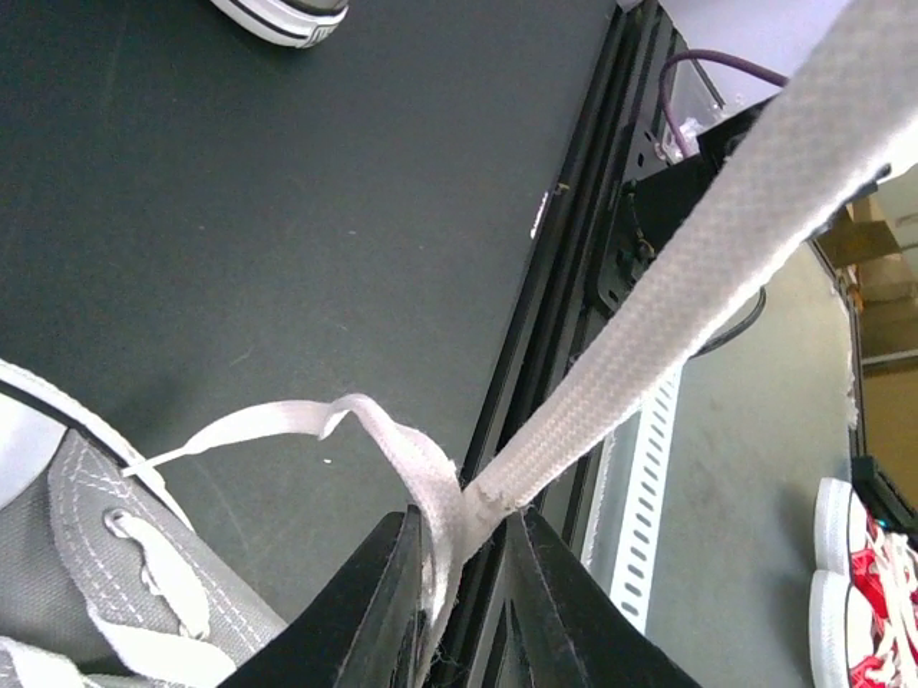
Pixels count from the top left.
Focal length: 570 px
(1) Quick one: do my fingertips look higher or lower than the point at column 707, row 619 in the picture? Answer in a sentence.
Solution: The fingertips are higher in the picture.
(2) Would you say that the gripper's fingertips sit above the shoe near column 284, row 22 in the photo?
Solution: No.
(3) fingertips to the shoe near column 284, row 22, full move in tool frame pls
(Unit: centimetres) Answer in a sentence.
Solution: Relative to the gripper's fingertips, the shoe near column 284, row 22 is positioned 8.0 cm left, 9.4 cm up and 20.5 cm forward.
